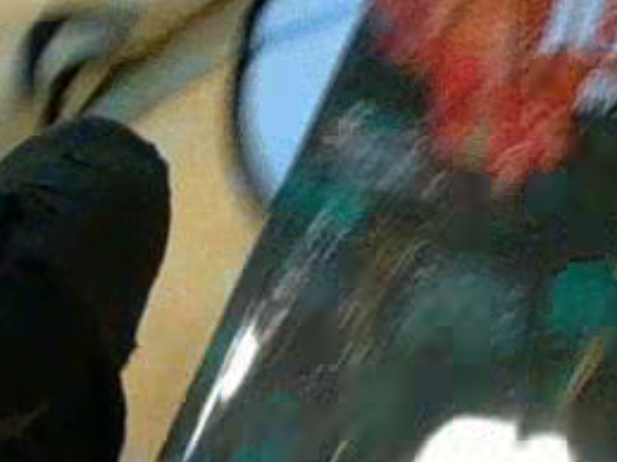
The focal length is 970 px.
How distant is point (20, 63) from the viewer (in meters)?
0.257

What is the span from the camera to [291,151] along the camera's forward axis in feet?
0.819

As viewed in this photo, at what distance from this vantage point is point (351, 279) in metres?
0.224

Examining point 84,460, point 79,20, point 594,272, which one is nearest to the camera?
point 84,460

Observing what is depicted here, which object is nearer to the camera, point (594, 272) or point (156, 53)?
point (594, 272)

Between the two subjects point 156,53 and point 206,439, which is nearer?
point 206,439

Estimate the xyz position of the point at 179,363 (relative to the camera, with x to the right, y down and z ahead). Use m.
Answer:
(-0.029, 0.030, 0.234)

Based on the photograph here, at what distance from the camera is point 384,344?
0.699 feet

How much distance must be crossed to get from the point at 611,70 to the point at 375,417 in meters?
0.095

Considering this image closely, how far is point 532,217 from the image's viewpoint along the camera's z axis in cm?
21.2

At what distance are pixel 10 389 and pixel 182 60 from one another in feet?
0.691

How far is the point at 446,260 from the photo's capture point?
0.708 feet

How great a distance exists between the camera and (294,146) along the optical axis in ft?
0.821

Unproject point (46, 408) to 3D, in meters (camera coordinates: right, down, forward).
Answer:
(-0.019, 0.013, 0.076)

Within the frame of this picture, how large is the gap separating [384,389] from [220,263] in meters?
0.056

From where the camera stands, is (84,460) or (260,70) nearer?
(84,460)

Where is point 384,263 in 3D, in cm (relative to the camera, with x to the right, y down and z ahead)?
(1.7, 0.7, 22.2)

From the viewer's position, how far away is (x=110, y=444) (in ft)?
0.281

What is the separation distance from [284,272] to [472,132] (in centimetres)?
5.5

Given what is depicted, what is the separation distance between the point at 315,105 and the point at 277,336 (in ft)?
0.205

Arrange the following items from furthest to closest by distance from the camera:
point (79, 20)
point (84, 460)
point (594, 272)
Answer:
point (79, 20)
point (594, 272)
point (84, 460)

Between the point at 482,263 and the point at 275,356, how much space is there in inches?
1.98

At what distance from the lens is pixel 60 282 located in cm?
7.9
